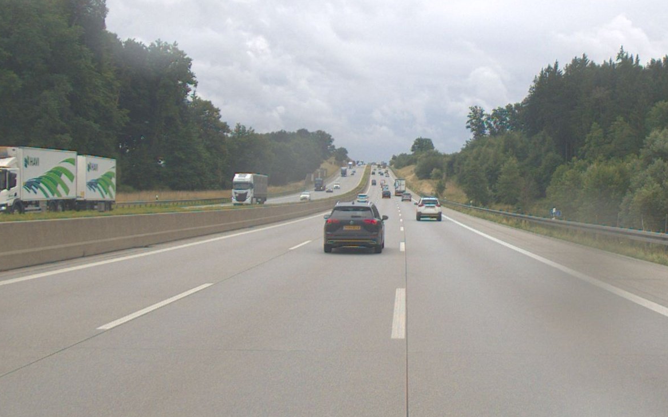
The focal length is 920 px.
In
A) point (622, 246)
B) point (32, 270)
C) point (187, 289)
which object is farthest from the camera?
point (622, 246)

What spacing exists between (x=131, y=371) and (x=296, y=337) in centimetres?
256

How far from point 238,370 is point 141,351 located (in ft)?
5.02

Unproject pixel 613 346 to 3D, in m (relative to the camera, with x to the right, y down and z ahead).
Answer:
(3.02, 1.43, 9.78)

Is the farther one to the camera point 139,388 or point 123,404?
point 139,388

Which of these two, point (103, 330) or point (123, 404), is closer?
point (123, 404)

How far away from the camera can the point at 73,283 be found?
56.1ft

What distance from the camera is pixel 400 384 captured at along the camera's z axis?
7756 millimetres

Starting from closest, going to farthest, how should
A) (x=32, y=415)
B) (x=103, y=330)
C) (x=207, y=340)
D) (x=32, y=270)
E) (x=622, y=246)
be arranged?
(x=32, y=415)
(x=207, y=340)
(x=103, y=330)
(x=32, y=270)
(x=622, y=246)

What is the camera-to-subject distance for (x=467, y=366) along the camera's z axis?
859 cm

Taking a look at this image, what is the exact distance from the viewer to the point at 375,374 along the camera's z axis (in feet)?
27.4

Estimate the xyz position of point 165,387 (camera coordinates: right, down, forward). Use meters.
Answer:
(-1.37, 1.40, 7.77)

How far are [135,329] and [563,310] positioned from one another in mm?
5979

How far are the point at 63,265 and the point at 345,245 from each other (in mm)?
7179

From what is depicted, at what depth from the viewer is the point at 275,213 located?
62.1m

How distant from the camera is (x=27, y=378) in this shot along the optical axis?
26.9 feet

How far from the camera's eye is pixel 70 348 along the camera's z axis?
9774 millimetres

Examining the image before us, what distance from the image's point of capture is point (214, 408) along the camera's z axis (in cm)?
692

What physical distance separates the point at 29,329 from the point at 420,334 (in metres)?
4.56

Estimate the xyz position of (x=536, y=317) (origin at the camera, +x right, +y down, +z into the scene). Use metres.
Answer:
(2.73, 1.40, 12.31)

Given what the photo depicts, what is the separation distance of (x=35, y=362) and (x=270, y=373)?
2.30 metres

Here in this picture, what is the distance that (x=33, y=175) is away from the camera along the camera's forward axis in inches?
2052

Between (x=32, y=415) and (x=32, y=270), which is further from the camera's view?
(x=32, y=270)
